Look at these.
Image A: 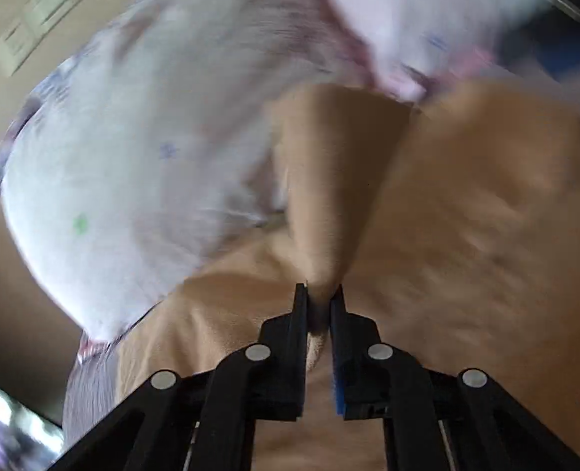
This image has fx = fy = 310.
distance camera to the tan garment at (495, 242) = 15.2 cm
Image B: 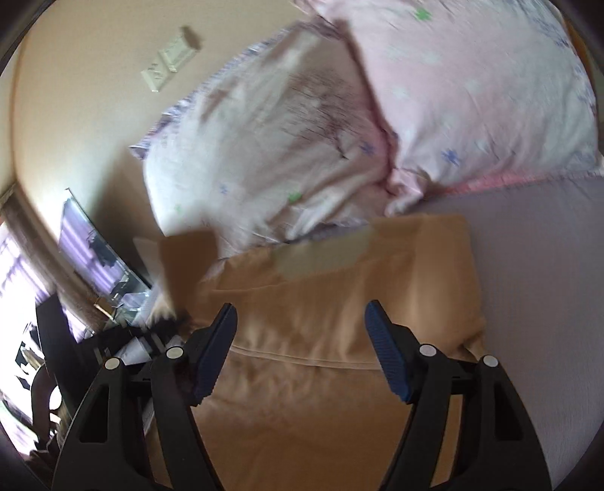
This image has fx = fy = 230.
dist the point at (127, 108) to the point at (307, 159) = 59.4 cm
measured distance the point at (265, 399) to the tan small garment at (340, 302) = 14.1 cm
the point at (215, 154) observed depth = 31.6 cm
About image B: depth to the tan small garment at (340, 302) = 25.9 cm
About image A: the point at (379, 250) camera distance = 19.7 cm
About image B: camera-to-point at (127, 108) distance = 42.5 cm
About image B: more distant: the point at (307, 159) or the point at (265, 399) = the point at (307, 159)
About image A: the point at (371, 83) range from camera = 30.8 cm
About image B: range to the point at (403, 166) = 27.3 cm
